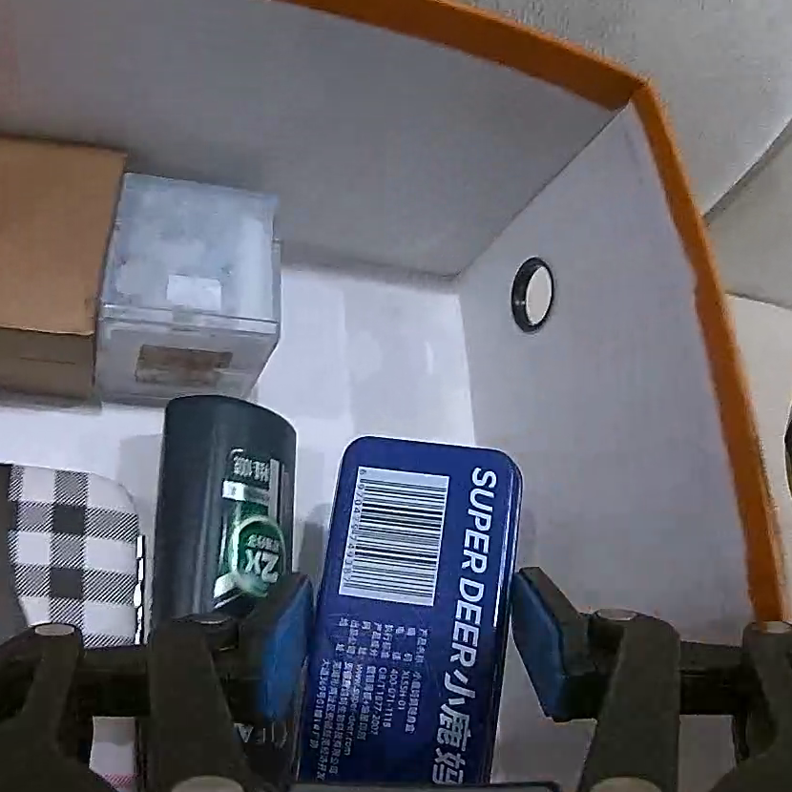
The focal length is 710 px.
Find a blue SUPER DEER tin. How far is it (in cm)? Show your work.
Position in the image: (416, 600)
Edge pixels: (317, 605), (507, 626)
Span in pixels = sqrt((507 - 317)**2 + (626 - 605)**2) = 191 px
Real span ~ 3.5 cm
Depth = focal length * real span / span in pixels = 710 * 3.5 / 191 = 13.0 cm
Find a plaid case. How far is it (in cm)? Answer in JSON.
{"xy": [33, 554], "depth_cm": 14.7}
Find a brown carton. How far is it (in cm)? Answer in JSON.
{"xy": [5, 257], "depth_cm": 14.0}
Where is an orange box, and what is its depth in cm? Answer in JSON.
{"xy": [692, 257], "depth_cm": 14.8}
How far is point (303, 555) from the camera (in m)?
0.192
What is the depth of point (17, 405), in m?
0.171
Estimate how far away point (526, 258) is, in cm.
20.8
